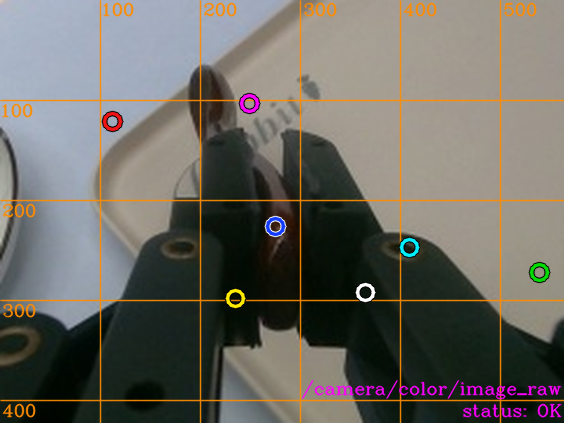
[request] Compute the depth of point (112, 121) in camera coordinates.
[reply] 282 mm.
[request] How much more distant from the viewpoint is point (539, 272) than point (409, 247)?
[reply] 119 mm.
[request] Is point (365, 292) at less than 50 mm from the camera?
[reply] Nope.
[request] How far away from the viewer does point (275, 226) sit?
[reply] 93 mm.
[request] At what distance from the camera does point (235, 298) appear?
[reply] 87 mm.
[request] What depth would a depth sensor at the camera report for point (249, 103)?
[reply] 266 mm.
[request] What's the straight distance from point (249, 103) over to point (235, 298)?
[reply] 194 mm.
